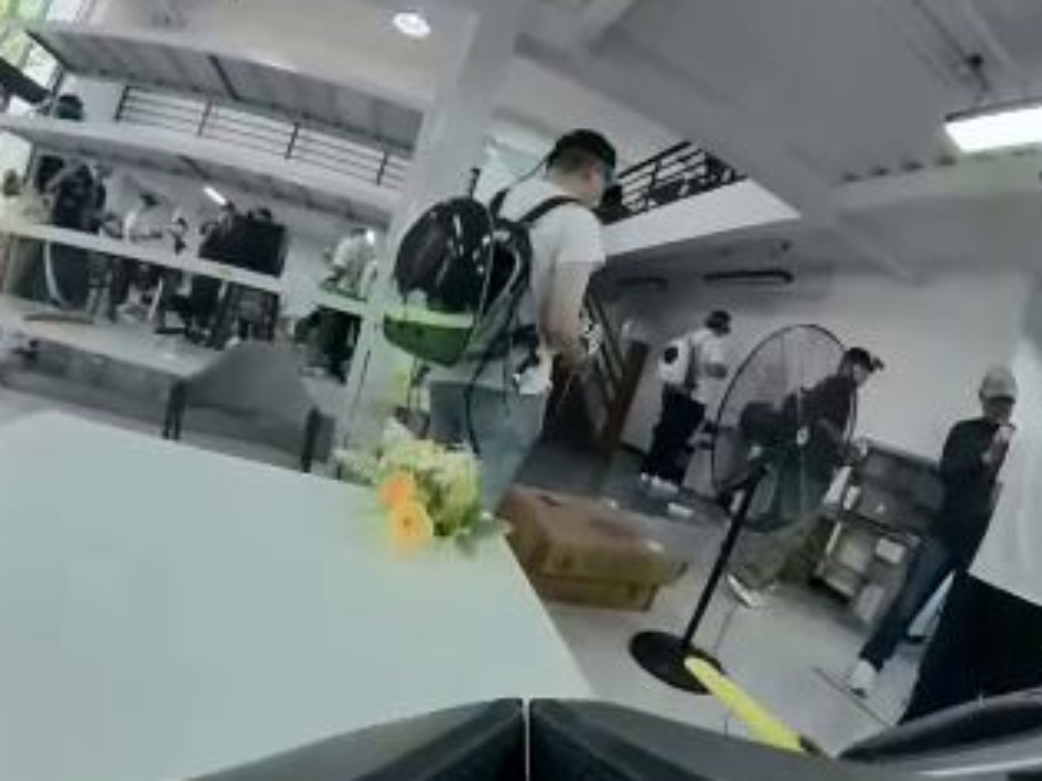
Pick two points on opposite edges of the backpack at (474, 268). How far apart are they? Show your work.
Real span ≈ 38.9 cm
Edges: (453, 363), (488, 208)
Apparent span = √((488 - 453)² + (363 - 208)²) = 159 px
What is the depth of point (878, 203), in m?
2.595
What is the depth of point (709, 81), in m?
2.361
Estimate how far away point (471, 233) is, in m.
1.109
